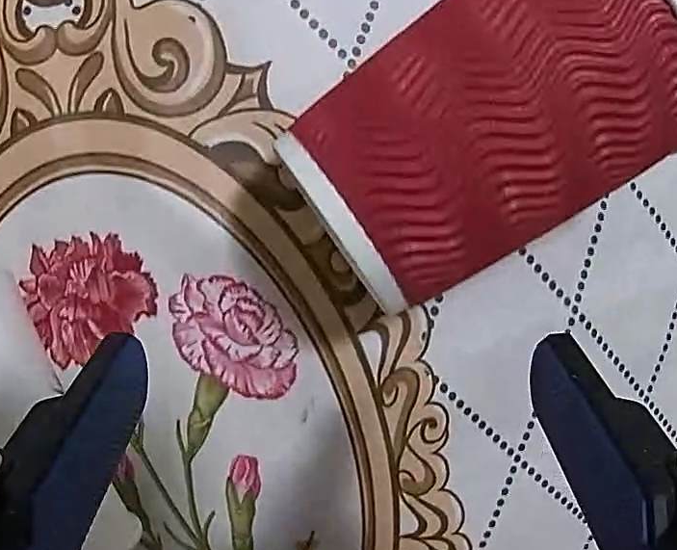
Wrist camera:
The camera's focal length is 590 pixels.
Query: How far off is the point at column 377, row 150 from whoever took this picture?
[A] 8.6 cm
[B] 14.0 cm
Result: [B]
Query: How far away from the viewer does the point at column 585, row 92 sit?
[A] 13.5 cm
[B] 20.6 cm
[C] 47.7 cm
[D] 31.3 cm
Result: [A]
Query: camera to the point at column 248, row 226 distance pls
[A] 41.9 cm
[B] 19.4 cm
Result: [B]
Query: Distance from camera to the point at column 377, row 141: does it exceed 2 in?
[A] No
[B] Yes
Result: [B]
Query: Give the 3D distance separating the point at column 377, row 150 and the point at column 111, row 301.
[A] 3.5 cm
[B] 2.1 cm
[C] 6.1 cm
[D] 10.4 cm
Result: [D]
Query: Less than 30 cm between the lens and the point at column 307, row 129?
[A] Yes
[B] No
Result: [A]
